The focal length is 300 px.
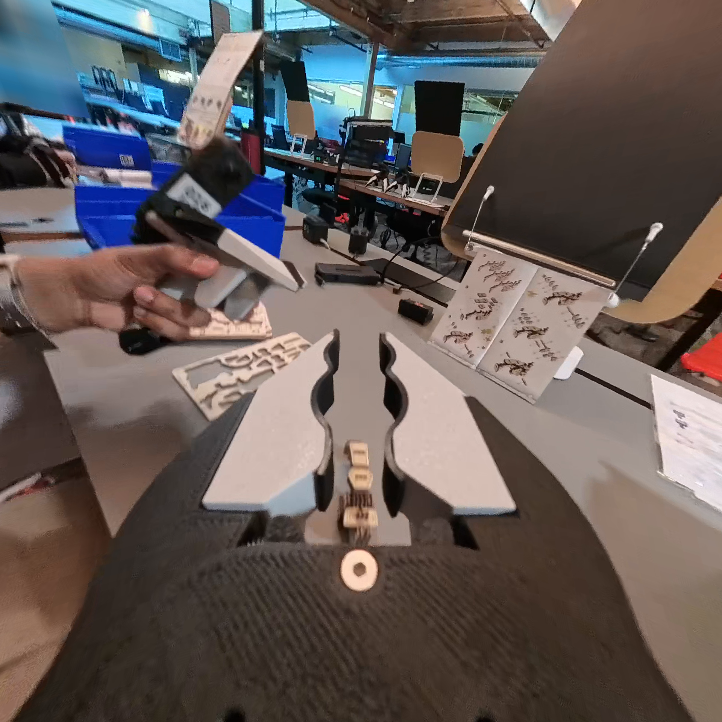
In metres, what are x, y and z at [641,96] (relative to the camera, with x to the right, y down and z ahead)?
(0.350, -0.330, 0.378)

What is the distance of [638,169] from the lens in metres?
0.371

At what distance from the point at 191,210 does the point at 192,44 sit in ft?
23.330

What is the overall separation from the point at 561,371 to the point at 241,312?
0.481m

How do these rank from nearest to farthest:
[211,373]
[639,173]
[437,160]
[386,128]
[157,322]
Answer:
[157,322] → [211,373] → [639,173] → [437,160] → [386,128]

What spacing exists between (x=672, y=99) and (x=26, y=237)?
0.990 meters

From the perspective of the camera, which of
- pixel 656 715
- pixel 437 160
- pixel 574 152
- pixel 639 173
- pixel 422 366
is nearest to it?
pixel 656 715

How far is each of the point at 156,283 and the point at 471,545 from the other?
274 millimetres

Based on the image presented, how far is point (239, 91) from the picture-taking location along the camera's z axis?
4.565m

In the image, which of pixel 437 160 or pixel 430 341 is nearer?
pixel 430 341

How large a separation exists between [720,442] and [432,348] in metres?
0.397

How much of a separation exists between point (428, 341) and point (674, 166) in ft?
1.147

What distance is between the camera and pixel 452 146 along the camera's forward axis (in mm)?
1712

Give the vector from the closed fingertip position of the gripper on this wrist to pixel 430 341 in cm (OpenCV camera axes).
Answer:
(11.1, -1.7, 33.4)

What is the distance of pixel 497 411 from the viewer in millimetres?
380

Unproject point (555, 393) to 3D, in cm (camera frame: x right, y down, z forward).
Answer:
(27.7, 4.6, 43.3)

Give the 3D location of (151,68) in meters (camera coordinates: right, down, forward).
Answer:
(-3.259, -4.559, 4.718)

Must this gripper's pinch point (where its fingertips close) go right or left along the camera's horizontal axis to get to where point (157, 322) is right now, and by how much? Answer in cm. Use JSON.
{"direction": "left", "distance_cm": 16.0}

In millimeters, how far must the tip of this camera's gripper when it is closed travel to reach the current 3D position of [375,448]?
179

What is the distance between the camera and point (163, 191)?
0.262m

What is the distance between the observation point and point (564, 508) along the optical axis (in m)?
0.063

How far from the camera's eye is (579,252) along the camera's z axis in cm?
39.6

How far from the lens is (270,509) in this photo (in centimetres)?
6.3

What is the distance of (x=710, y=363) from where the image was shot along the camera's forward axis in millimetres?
2284

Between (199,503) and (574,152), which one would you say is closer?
(199,503)

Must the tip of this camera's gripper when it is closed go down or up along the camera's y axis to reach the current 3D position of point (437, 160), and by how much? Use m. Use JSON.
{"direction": "up", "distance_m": 1.189}

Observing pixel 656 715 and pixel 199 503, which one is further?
pixel 199 503
